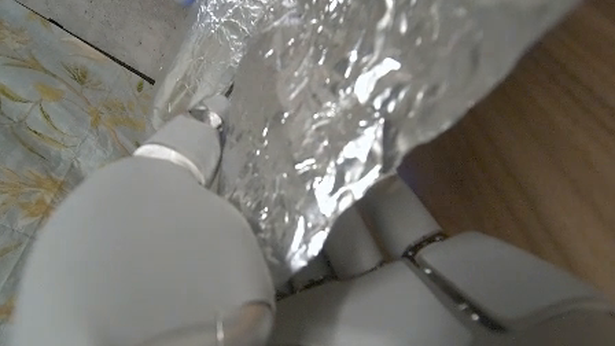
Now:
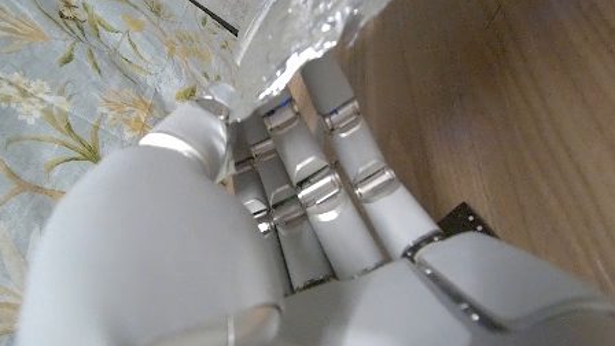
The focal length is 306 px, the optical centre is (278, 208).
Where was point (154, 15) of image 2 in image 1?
[77, 84]
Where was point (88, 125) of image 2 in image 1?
out of view
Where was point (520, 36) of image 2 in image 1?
[477, 106]
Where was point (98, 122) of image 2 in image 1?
out of view
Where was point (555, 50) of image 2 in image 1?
[527, 125]
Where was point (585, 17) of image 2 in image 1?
[558, 83]
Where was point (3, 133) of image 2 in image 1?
out of view
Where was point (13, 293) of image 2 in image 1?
out of view
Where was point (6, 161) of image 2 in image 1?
out of view
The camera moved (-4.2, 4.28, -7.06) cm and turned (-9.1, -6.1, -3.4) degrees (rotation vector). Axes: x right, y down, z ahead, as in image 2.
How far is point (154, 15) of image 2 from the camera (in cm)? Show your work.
Same point in image 1: (77, 84)
Lens distortion: small, but non-square pixels can throw off triangulation
Depth by eye ≈ 65.2 cm
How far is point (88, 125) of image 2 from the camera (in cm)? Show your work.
Same point in image 1: out of view, so can't triangulate
Depth by eye ≈ 45.8 cm
